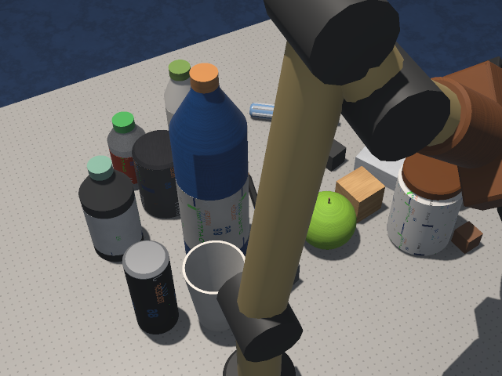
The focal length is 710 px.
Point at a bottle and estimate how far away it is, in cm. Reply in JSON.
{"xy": [110, 209], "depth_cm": 87.8}
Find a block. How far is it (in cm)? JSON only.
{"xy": [361, 192], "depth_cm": 97.4}
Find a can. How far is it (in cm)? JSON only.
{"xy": [151, 286], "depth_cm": 80.2}
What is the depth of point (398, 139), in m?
0.494
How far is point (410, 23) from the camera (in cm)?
231.6
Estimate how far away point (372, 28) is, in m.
0.441
